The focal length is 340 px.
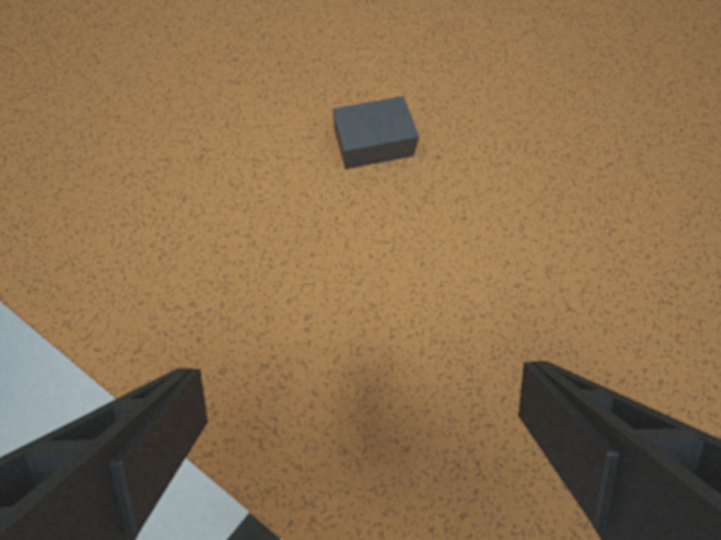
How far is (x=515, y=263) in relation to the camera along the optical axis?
24.2 cm

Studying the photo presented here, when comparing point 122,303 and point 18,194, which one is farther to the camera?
point 18,194

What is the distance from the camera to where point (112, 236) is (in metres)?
0.241

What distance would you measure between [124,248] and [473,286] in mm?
247

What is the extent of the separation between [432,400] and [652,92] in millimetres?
332

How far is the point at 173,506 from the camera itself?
0.982 m

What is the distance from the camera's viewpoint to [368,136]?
24.8cm

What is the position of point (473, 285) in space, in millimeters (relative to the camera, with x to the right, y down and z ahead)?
(79, 10, 236)

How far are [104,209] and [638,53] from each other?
48.1cm

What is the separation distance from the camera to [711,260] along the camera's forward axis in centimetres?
24.7

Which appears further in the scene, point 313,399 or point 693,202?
point 693,202

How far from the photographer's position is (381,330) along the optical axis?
224 millimetres

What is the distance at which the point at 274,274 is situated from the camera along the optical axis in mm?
235

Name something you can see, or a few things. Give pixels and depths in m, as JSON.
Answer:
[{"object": "block", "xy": [375, 133], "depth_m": 0.249}]

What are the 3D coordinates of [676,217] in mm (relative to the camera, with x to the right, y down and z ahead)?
(240, -40, 258)

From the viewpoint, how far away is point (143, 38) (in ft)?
1.003

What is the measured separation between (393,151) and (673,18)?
33.3 centimetres
